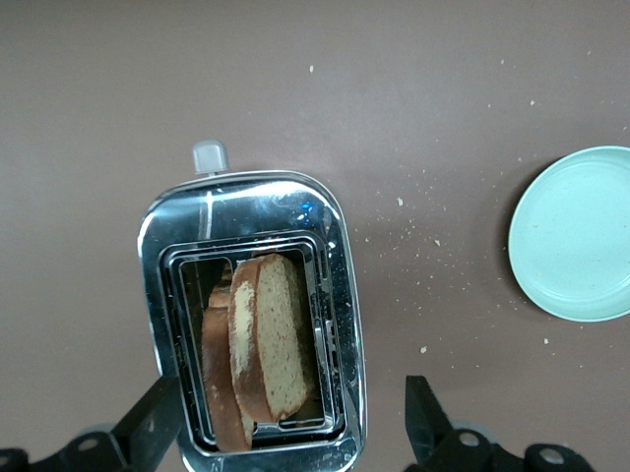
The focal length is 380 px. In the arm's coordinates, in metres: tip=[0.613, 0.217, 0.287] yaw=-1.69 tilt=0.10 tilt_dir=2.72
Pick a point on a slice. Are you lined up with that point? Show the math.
Slice: at (272, 348)
Spot straight below the gripper: (308, 301)
Error right in the image ≈ -0.021 m
Error up in the image ≈ -0.018 m
Image right, in the arm's axes = (cos(yaw), sin(yaw)) = (cos(-1.69), sin(-1.69)) = (-0.119, -0.993)
Image up, in the arm's axes = (-sin(yaw), cos(yaw)) = (0.993, -0.119)
Move = error right · image right + error up · image up = -0.021 · (-0.119, -0.993) + (-0.018) · (0.993, -0.119) = (-0.015, 0.023) m
New position = tip + move = (0.613, 0.217) + (-0.015, 0.023) = (0.598, 0.240) m
Distance to move = √((-0.015)² + 0.023²) = 0.027 m
Lined up (within 0.02 m)? 0.027 ≥ 0.02, so no
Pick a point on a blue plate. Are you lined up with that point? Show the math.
Blue plate: at (569, 230)
Spot straight below the gripper: (308, 301)
Error right in the image ≈ 0.293 m
Error up in the image ≈ 0.018 m
Image right, in the arm's axes = (cos(yaw), sin(yaw)) = (cos(-1.69), sin(-1.69)) = (-0.119, -0.993)
Image up, in the arm's axes = (-sin(yaw), cos(yaw)) = (0.993, -0.119)
Move = error right · image right + error up · image up = 0.293 · (-0.119, -0.993) + 0.018 · (0.993, -0.119) = (-0.017, -0.293) m
New position = tip + move = (0.613, 0.217) + (-0.017, -0.293) = (0.596, -0.076) m
Distance to move = √((-0.017)² + (-0.293)²) = 0.293 m
Lined up (within 0.02 m)? 0.293 ≥ 0.02, so no
